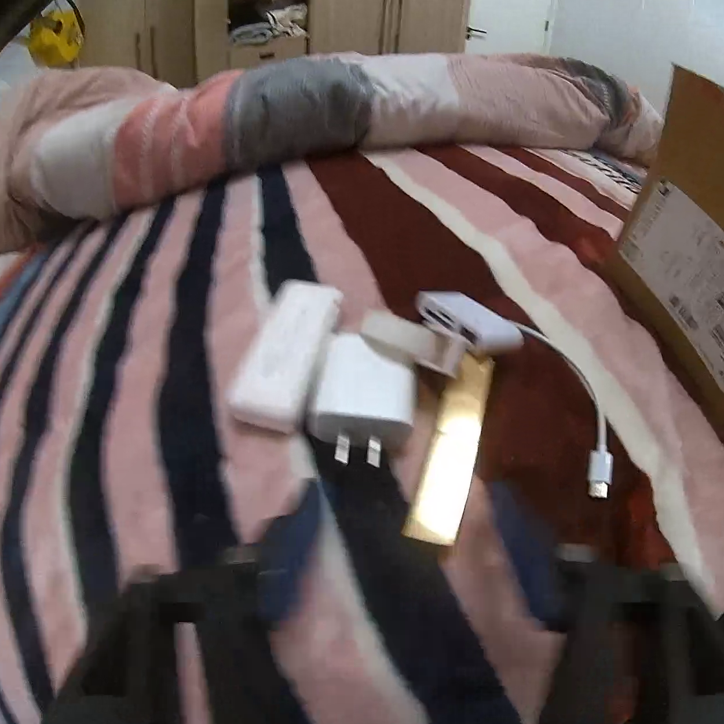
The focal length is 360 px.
**Question:** For my lab report, what is the width of the gold bar?
**Answer:** Roughly 1.8 centimetres.

**Question:** Which is closer to the camera if you compare the cardboard box at <697, 267> and the striped blanket at <398, 673>?
**Answer:** The striped blanket.

